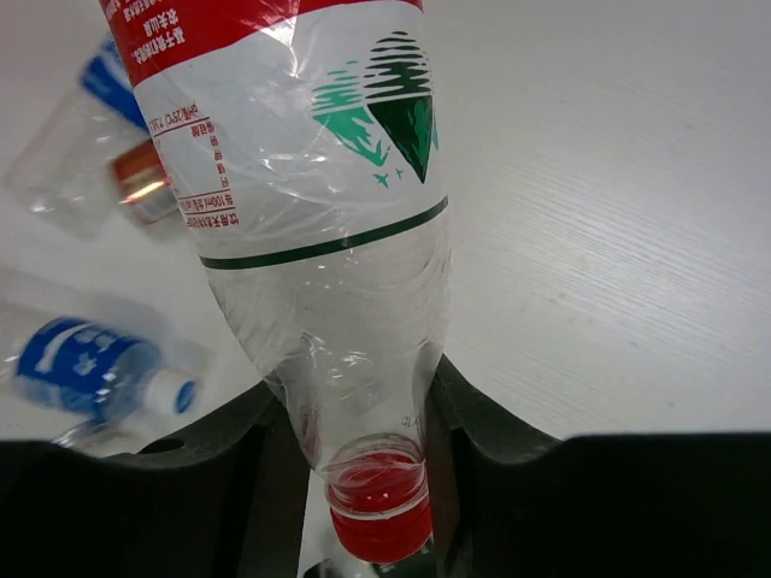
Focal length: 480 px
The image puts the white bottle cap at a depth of thirty-five centimetres.
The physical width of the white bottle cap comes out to four centimetres.
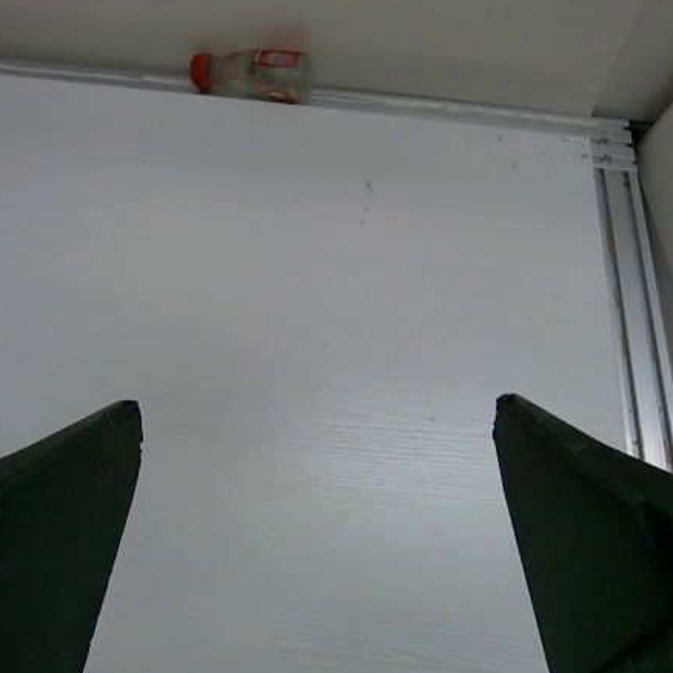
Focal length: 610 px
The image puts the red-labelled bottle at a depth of seventy-three centimetres.
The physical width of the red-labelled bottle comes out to five centimetres.
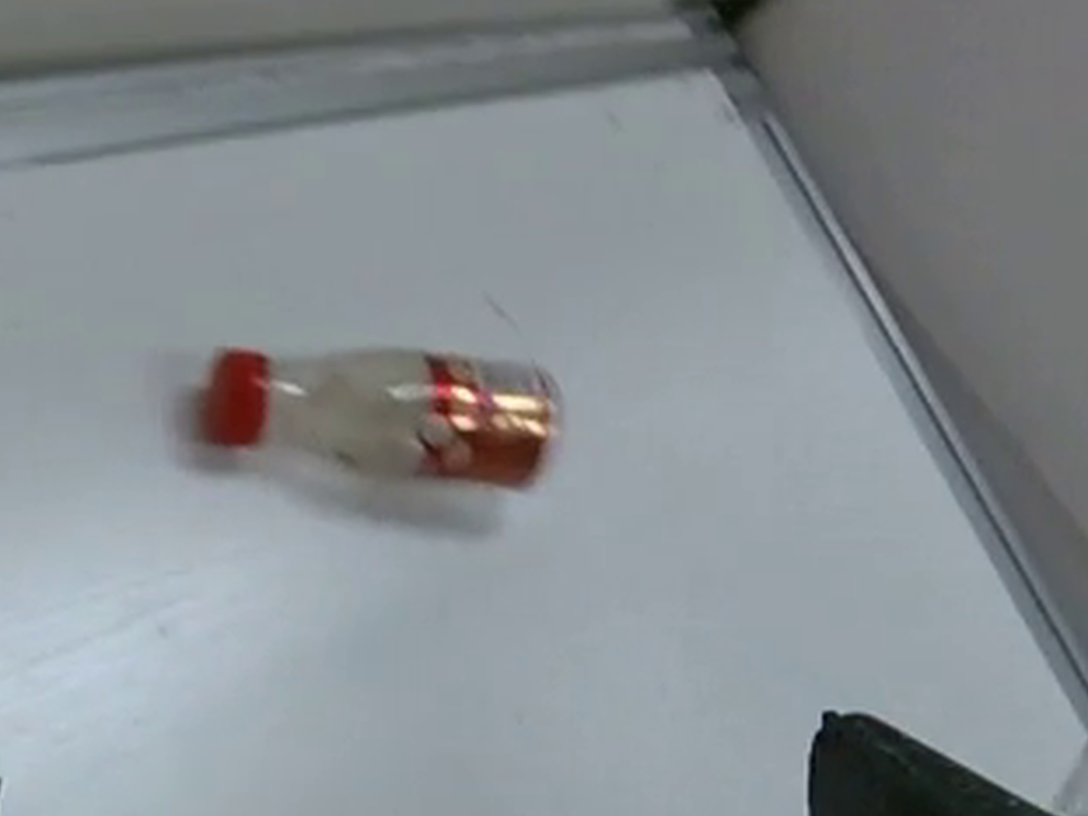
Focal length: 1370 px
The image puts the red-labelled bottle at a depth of fifty-seven centimetres.
